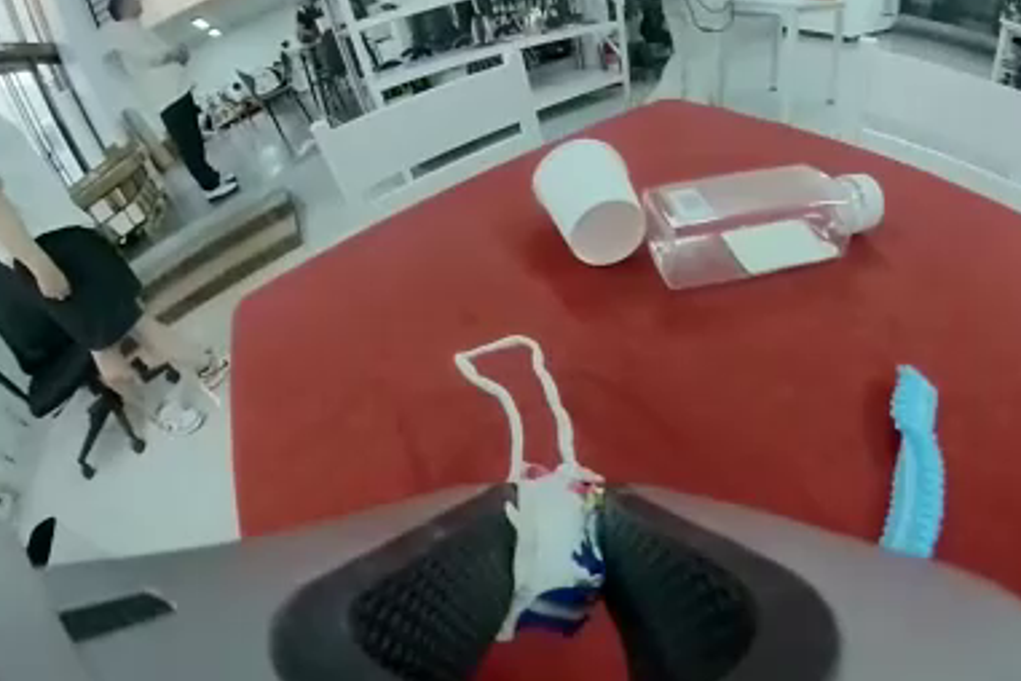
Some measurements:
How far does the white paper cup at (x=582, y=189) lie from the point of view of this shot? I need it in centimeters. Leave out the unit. 25.3
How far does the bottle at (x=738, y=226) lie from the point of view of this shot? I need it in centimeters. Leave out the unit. 23.1
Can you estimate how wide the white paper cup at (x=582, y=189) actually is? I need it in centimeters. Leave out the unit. 5.6
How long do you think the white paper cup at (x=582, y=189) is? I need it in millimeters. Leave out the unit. 91
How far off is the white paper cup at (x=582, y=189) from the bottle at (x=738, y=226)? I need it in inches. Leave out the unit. 3.9
